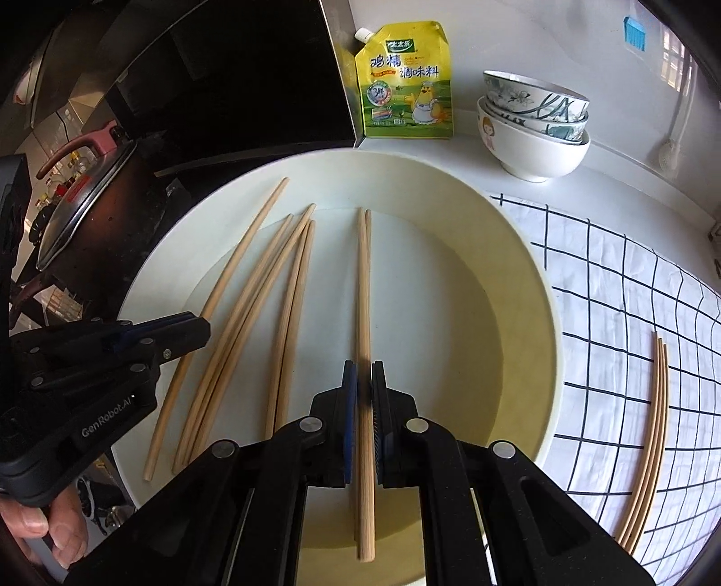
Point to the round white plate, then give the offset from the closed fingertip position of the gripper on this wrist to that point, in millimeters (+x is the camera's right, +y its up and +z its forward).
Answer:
[532, 252], offset (85, 65, -10)

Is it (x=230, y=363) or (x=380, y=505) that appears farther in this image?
(x=230, y=363)

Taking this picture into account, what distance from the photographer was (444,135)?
31.1 cm

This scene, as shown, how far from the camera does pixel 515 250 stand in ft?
0.428

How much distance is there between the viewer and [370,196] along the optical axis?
21.4 centimetres

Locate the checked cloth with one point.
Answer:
(631,280)

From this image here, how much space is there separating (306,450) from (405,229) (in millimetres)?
181

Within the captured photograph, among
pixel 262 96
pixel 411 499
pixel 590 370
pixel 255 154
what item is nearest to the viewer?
pixel 411 499

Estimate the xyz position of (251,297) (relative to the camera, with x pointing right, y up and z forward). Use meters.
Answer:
(-0.085, 0.008, 0.202)

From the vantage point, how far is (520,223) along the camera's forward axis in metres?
0.215

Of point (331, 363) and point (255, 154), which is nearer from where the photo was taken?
point (331, 363)

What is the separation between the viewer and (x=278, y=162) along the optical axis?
0.650 feet

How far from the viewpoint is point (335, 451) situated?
69 mm

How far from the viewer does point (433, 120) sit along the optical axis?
0.297 m

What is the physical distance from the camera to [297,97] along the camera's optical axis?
27.9 cm

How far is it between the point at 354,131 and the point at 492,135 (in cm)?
18.4

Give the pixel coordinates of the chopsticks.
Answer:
(649, 441)

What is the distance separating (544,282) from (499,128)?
193 millimetres

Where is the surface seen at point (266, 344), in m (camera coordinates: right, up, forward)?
(-0.066, -0.025, 0.184)

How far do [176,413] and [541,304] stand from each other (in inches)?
9.81
